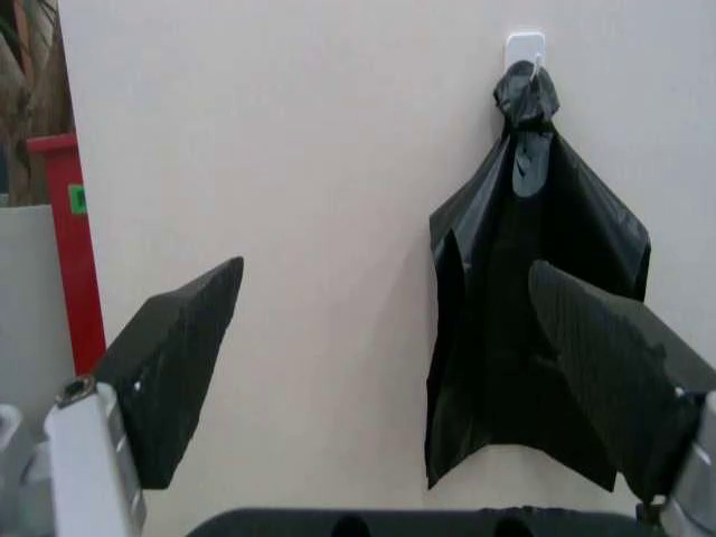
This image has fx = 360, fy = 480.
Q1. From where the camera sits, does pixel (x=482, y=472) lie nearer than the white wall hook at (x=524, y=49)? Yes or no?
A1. No.

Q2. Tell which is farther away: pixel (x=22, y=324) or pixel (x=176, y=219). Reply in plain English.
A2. My answer is pixel (x=22, y=324).

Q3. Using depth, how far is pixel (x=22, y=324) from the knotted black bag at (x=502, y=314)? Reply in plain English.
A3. It comes to 87 cm.

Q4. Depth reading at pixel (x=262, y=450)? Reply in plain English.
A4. Around 55 cm.

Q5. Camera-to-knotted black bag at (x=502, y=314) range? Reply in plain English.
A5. 49 cm or so.

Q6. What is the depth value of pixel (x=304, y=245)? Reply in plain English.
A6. Depth: 50 cm.

